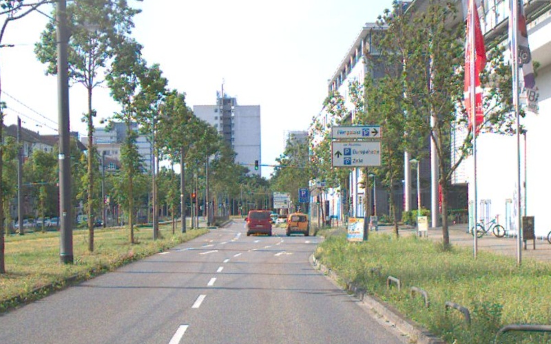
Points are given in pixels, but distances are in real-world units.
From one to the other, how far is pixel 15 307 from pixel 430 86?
21.4 m

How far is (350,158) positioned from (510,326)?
3048 centimetres

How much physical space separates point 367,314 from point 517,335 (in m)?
5.17

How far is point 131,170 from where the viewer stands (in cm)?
4976

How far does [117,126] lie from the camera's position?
4968 cm

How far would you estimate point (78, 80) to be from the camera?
1441 inches

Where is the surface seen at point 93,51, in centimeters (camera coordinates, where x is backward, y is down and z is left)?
(-3612, -371, 588)

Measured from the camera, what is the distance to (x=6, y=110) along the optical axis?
24.0 meters

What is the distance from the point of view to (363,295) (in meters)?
20.8

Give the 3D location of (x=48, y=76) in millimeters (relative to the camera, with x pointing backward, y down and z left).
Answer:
(-35932, -2943, 7303)

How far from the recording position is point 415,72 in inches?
1467

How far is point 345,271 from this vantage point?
27.1 m

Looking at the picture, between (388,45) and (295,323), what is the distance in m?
20.9

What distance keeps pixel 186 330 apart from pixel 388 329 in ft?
9.29

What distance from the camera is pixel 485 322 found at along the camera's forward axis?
528 inches

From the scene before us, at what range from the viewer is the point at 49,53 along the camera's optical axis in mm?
36624

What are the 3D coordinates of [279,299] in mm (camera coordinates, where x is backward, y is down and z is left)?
(-20919, 2296, -84)
